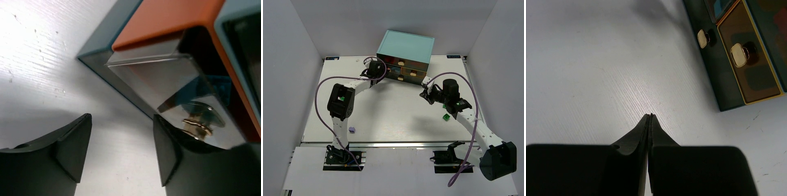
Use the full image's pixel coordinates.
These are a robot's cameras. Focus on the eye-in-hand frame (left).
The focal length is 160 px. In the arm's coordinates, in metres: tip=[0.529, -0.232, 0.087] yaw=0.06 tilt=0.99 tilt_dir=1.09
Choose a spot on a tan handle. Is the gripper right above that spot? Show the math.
Tan handle: pixel (197, 122)
Where the gripper would land: (91, 109)
Gap right in the picture ≈ 0.028 m
Gap up in the picture ≈ 0.002 m
Picture right, in the arm's axes = (cos(yaw), sin(yaw)) = (cos(0.06), sin(0.06)) = (0.998, 0.060)
Picture up, in the arm's axes = (-sin(yaw), cos(yaw)) = (-0.060, 0.998)
Move = gap right × picture right + gap up × picture up = 0.028 × (0.998, 0.060) + 0.002 × (-0.060, 0.998) = (0.028, 0.004) m
New position = tip + move = (0.529, -0.232) + (0.028, 0.004) = (0.557, -0.228) m
Length of the move = √(0.028² + 0.004²) = 0.028 m
Lined up (within 0.02 m)? 0.028 ≥ 0.02, so no
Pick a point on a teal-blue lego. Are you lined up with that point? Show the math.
Teal-blue lego: pixel (214, 88)
Where the gripper would land: (91, 109)
Gap right in the picture ≈ 0.002 m
Gap up in the picture ≈ 0.029 m
Picture right, in the arm's axes = (cos(yaw), sin(yaw)) = (cos(0.06), sin(0.06)) = (0.998, 0.060)
Picture up, in the arm's axes = (-sin(yaw), cos(yaw)) = (-0.060, 0.998)
Move = gap right × picture right + gap up × picture up = 0.002 × (0.998, 0.060) + 0.029 × (-0.060, 0.998) = (0.000, 0.029) m
New position = tip + move = (0.529, -0.232) + (0.000, 0.029) = (0.529, -0.203) m
Length of the move = √(0.000² + 0.029²) = 0.029 m
Lined up (within 0.02 m)? 0.029 ≥ 0.02, so no
